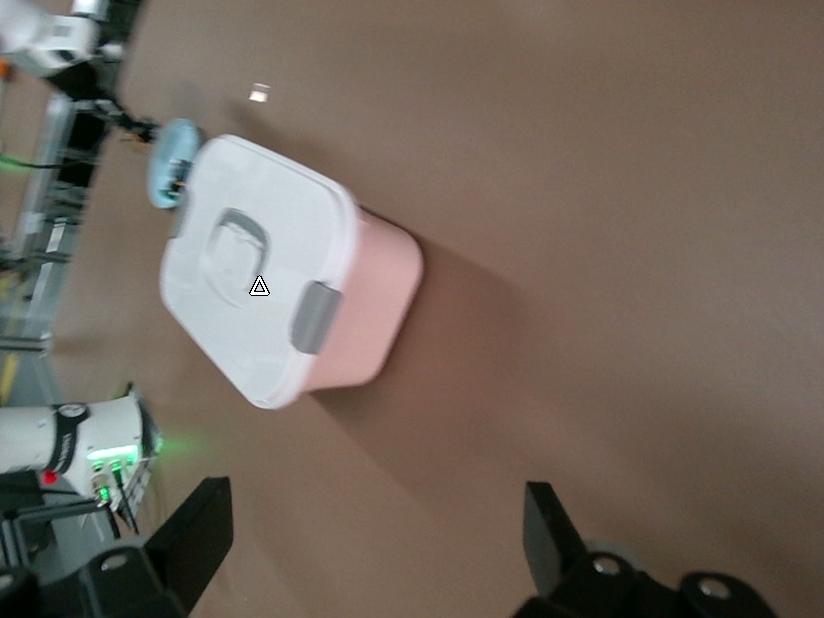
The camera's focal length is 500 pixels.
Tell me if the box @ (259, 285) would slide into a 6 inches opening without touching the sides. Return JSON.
{"value": false}
